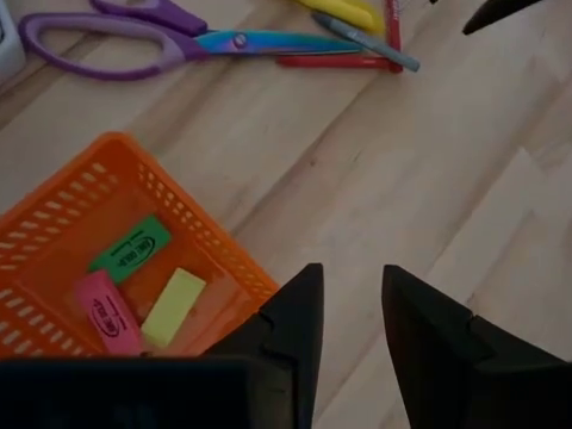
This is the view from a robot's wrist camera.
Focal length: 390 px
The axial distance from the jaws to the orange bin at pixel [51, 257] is 104 mm.
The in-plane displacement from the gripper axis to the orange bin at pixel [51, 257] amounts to 167 mm left and 42 mm down.
